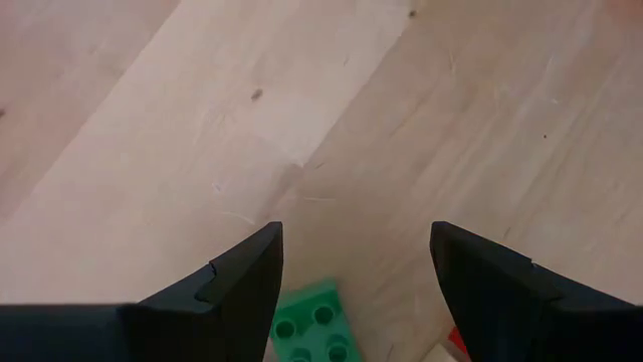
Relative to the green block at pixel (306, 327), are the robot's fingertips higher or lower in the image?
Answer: Higher.
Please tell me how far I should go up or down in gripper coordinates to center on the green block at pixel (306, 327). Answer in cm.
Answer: 4.5 centimetres down.
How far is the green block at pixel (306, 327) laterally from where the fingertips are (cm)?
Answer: 1.7 centimetres left.
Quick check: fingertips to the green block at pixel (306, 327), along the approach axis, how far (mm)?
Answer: About 8 millimetres.
